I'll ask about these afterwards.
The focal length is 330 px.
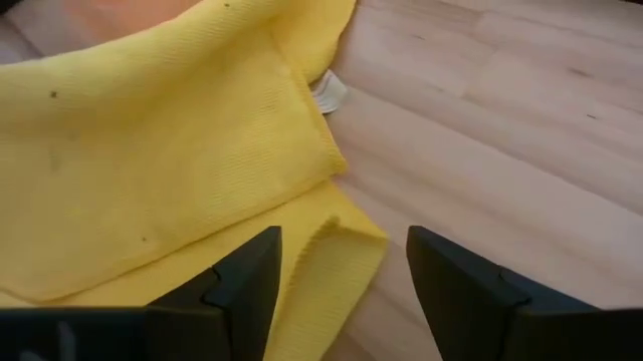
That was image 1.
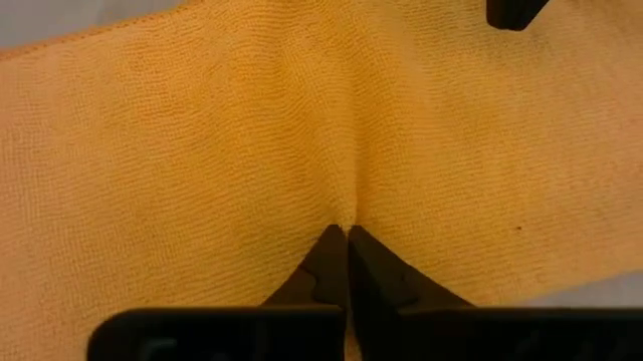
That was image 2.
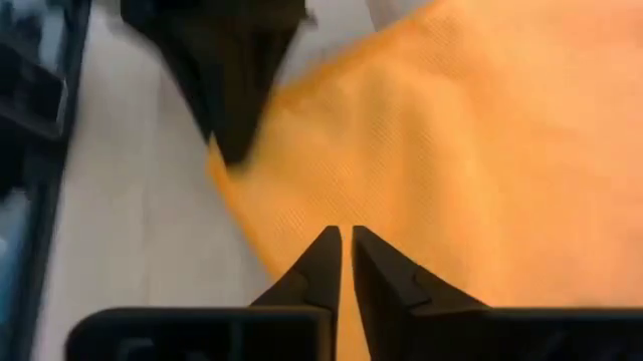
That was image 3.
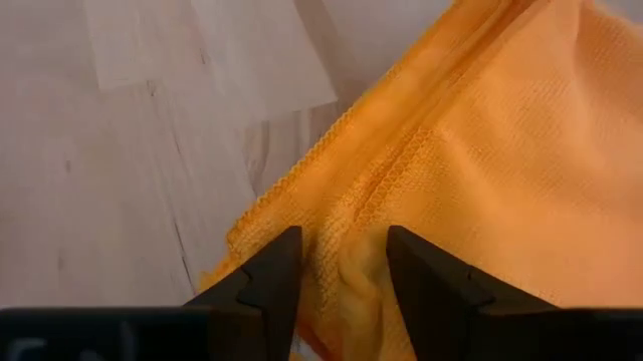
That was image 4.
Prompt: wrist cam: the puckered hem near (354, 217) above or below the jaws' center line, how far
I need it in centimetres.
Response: 0.7cm up

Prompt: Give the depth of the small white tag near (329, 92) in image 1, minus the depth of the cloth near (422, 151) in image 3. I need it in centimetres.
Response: 5.4cm

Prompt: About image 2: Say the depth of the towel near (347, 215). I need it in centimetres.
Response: 11.3cm

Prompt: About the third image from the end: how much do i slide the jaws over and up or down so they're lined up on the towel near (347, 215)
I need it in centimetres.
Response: 0.1cm to the left, 0.5cm up

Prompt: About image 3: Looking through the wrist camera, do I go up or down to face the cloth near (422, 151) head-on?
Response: Up

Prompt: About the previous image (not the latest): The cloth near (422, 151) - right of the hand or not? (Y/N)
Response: Y

